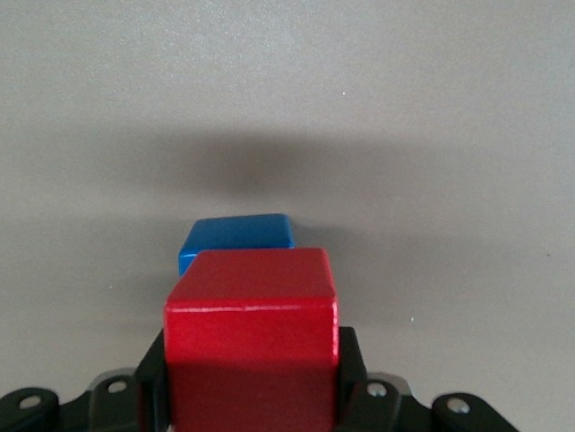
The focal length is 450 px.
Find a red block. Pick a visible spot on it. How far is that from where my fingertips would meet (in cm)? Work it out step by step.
Where the fingertips would meet: pixel (262, 349), depth ≈ 16.4 cm
Red block: pixel (251, 314), depth ≈ 12.4 cm
Ahead = object depth - fingertip depth = 12.4 - 16.4 = -4.0 cm
Right of the fingertips ≈ 0.0 cm
Down from the fingertips ≈ -2.4 cm
Distance = √(ahead² + right² + down²) = √((-4.0)² + 0.0² + (-2.4)²) = 4.7 cm
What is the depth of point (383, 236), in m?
0.240
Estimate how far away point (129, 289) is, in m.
0.237
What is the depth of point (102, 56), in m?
0.212
